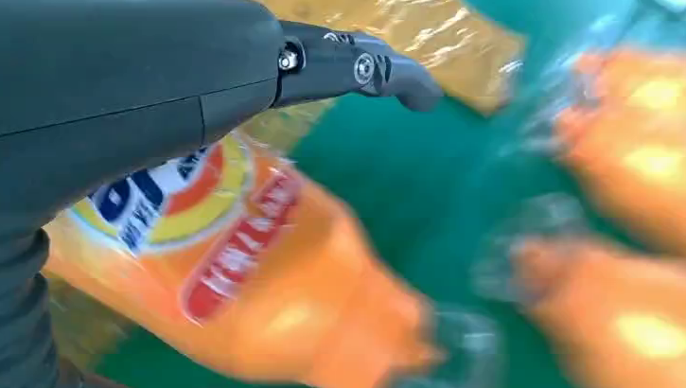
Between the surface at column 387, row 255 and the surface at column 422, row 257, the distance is 0.024 m.
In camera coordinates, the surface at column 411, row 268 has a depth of 0.246 m.
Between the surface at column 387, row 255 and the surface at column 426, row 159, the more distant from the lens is the surface at column 426, row 159.
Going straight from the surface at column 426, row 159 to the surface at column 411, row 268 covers 0.090 m.
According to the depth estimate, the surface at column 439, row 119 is 0.326 m from the camera.
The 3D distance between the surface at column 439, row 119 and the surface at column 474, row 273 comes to 0.128 m.
